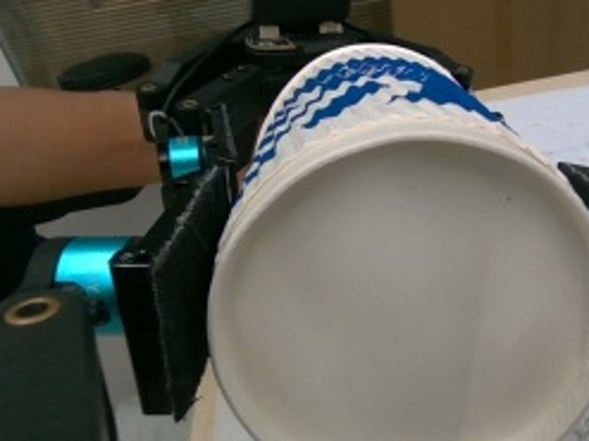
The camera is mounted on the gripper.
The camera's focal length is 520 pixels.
The spot at pixel (182, 227) is how far from the spot at pixel (425, 325) (cm)?
4.2
Does the camera see the spot at pixel (425, 325) from a shorter distance than the spot at pixel (482, 63)? (Y/N)
Y
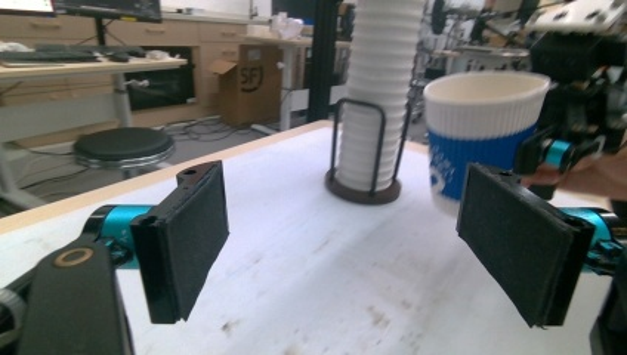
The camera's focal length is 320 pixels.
The spot at pixel (481, 231) is how far from the spot at pixel (136, 309) (cm)?
25.4
Does the camera see the spot at pixel (382, 241) from a shorter distance than the spot at pixel (207, 24)? (Y/N)
Y
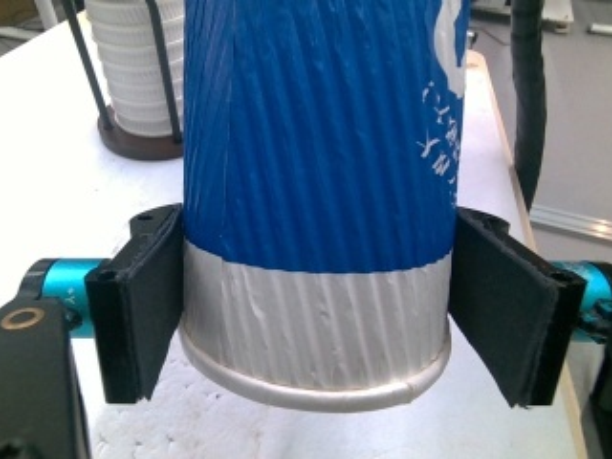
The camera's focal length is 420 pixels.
The spot at pixel (563, 400) is how far from the spot at pixel (282, 108) (cm)?
22.4
Does the camera see the spot at pixel (322, 312) from a shorter distance than the spot at pixel (563, 400)? (Y/N)
Y
